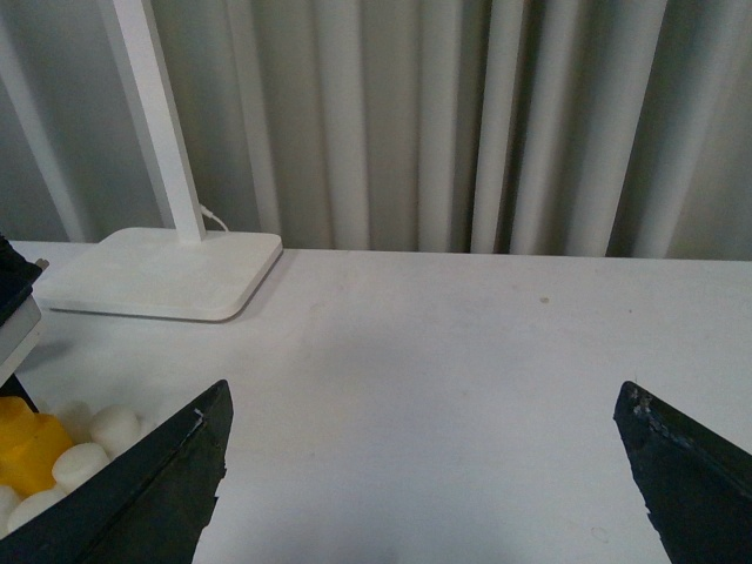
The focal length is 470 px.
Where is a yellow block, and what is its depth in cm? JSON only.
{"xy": [32, 437], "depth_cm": 25.7}
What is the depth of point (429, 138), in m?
0.511
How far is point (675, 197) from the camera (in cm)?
49.6
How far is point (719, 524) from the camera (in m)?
0.073
